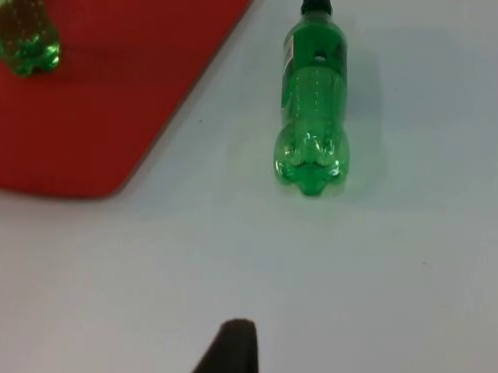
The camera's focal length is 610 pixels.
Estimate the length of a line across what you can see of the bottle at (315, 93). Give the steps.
Actual size ≈ 5.5 cm
Endpoints: (282, 93), (345, 93)
Size in the image = 345 − 282 = 63 px
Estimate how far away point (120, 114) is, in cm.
57.9
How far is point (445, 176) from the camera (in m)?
0.51
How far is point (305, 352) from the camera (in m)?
0.42
